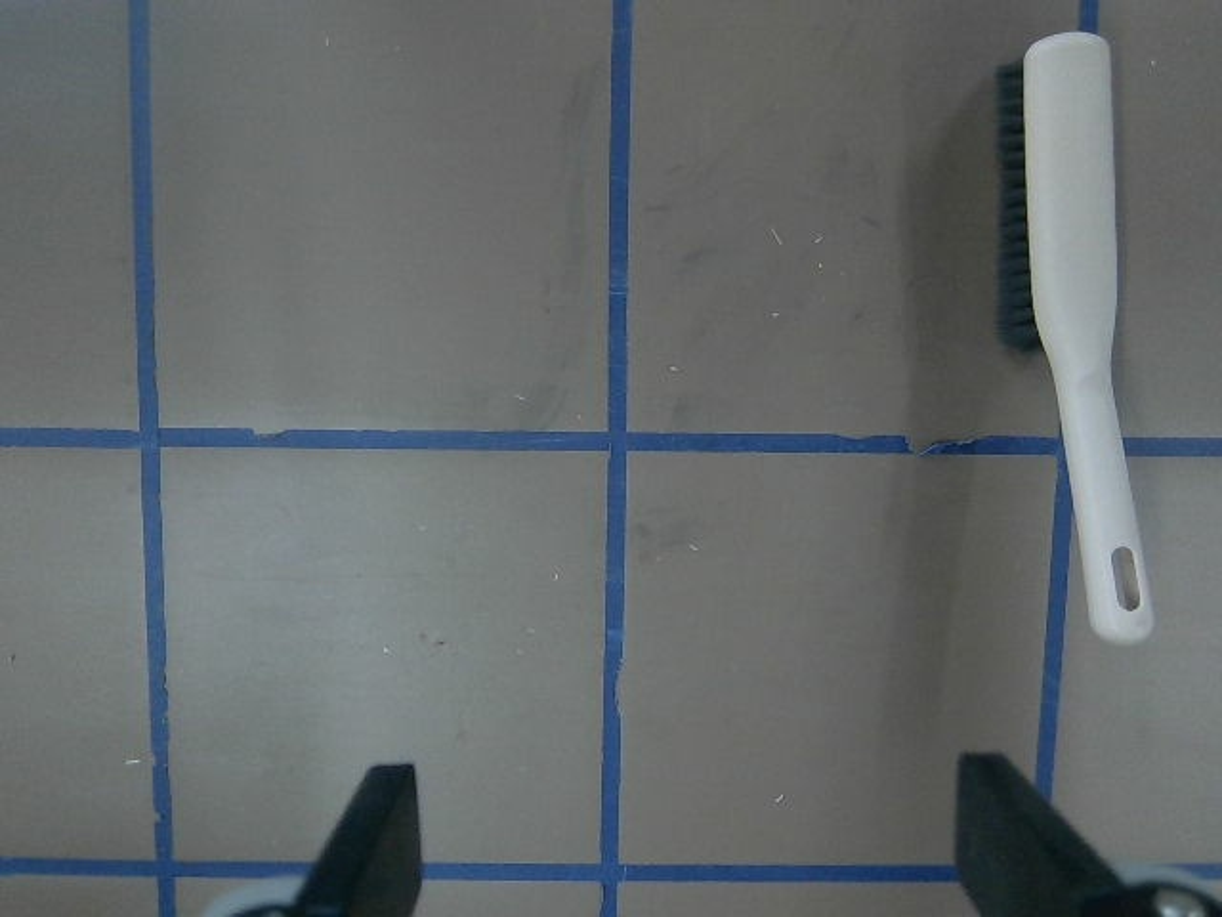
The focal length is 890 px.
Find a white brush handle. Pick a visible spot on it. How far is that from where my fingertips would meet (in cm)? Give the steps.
Where the fingertips would meet: at (680, 780), depth ≈ 16.0 cm
White brush handle: at (1066, 67), depth ≈ 39.8 cm
Forward = object depth - fingertip depth = 39.8 - 16.0 = 23.8 cm
Right of the fingertips ≈ 19.2 cm
Down from the fingertips ≈ -23.6 cm
Total distance = √(forward² + right² + down²) = √(23.8² + 19.2² + (-23.6)²) = 38.6 cm
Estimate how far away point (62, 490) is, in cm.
46.5
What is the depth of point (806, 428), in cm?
46.5
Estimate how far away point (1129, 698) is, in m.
0.482
